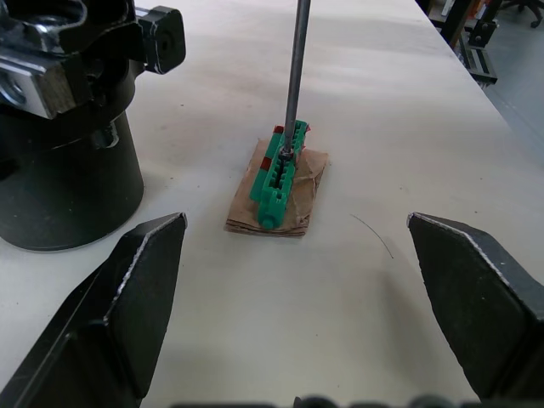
Query: Estimate the camera's range to the small green-brown box at (x=279, y=186). Round it.
Result: 4 inches from the camera.
Query: How far are the point at (x=47, y=26) and the small green-brown box at (x=279, y=186) from each other? Round it.
Result: 3 inches or so.
Query: If I'm looking through this camera, how far away is the point at (x=250, y=268)? Round it.
Result: That's 4 inches.
Query: Which has more distance from the camera: the point at (x=46, y=298) or the point at (x=487, y=315)?
Result: The point at (x=46, y=298) is more distant.
Query: Need the closer of the point at (x=289, y=365) and the point at (x=47, y=26) to the camera.
Result: The point at (x=47, y=26) is nearer the lens.
Query: What depth would a depth sensor at the camera report for the point at (x=181, y=257)? Round it.
Result: Estimated at 4 inches.
Query: What's the camera's distance to the point at (x=462, y=337)? Round it.
Result: The camera is 3 inches from the point at (x=462, y=337).
